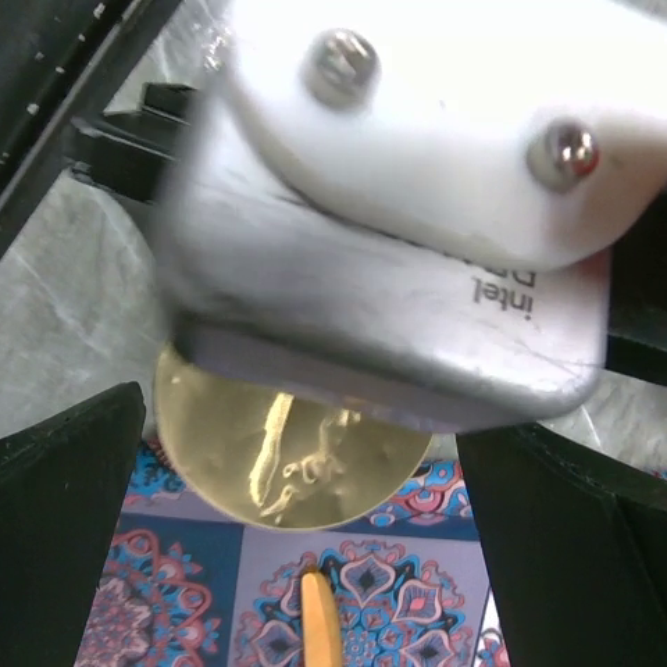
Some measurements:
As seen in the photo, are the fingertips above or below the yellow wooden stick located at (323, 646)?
Above.
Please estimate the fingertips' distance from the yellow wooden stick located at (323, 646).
Approx. 153 millimeters.
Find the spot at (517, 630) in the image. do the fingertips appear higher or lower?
Higher.
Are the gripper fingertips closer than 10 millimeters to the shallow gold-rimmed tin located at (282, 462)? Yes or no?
No.
